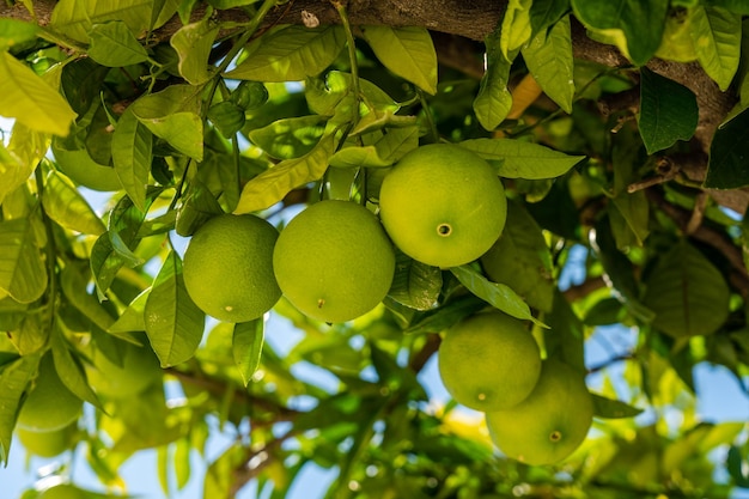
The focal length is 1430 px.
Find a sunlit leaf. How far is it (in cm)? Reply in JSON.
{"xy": [248, 347], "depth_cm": 93.9}
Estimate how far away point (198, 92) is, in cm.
87.7
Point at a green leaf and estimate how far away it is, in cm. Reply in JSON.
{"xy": [522, 158], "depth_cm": 85.9}
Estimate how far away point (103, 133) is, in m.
0.96
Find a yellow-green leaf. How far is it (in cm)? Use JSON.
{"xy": [285, 177], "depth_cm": 85.3}
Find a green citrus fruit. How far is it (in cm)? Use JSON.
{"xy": [443, 205], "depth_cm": 81.1}
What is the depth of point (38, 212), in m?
1.04
